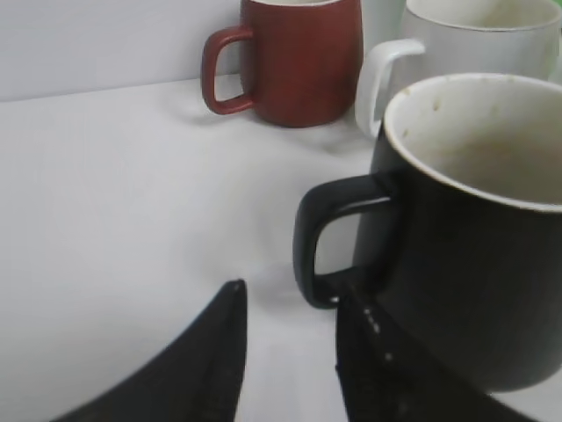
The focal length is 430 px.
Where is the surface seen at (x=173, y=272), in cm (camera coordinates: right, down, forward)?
(-5.1, 3.6, 20.5)

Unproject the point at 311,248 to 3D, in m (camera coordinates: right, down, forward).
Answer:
(0.010, 0.017, 0.143)

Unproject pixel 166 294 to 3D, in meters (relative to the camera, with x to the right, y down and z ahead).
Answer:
(-0.052, 0.044, 0.195)

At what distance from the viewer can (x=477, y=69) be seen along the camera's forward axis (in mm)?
222

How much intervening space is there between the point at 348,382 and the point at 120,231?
163mm

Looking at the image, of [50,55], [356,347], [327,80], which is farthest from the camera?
[50,55]

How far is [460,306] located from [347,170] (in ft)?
0.46

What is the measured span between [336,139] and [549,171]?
0.465ft

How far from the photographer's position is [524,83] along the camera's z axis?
0.543 ft

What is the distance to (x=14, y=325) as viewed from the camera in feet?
0.61

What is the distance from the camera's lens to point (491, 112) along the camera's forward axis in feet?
0.57

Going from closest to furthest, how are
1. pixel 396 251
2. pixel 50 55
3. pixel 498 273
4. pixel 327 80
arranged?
pixel 498 273
pixel 396 251
pixel 327 80
pixel 50 55

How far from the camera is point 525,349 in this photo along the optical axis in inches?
5.45

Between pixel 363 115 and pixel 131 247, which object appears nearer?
pixel 131 247

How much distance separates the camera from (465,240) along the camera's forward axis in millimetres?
120

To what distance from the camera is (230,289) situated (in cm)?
10.8

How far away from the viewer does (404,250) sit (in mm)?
140

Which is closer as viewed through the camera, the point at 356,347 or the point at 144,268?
the point at 356,347

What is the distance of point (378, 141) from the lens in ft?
0.51

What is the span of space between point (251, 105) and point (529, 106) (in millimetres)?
182

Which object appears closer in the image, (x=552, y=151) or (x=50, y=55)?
(x=552, y=151)

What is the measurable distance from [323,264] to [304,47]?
140mm

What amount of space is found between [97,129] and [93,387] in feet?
0.66
